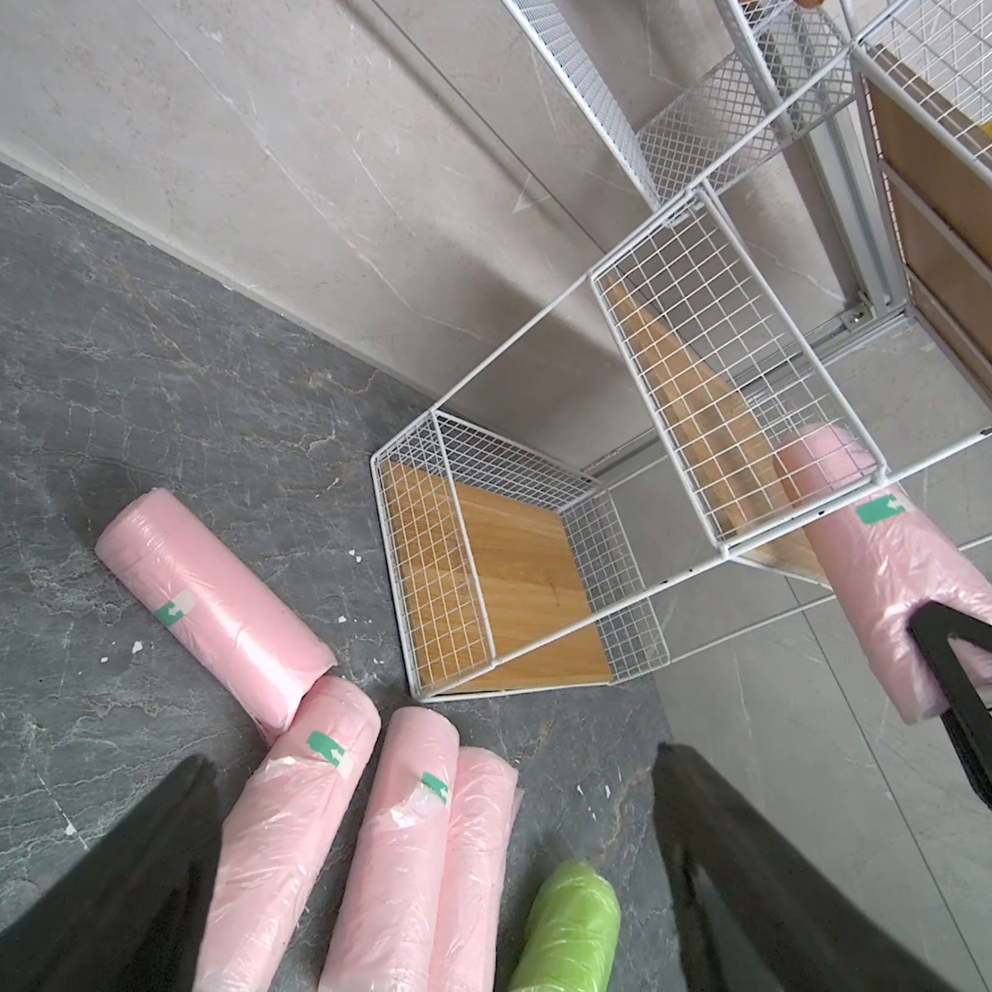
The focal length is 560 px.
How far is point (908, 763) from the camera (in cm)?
56.2
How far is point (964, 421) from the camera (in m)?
0.602
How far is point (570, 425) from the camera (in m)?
0.770
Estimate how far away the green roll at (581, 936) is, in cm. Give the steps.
Physical size: about 5.7 cm
Opposite edges: (528, 921), (616, 946)
Size in the image = sqrt((616 - 528)^2 + (946 - 921)^2) = 91 px
Distance = focal length * physical size / size in the image = 560 * 5.7 / 91 = 35.1 cm
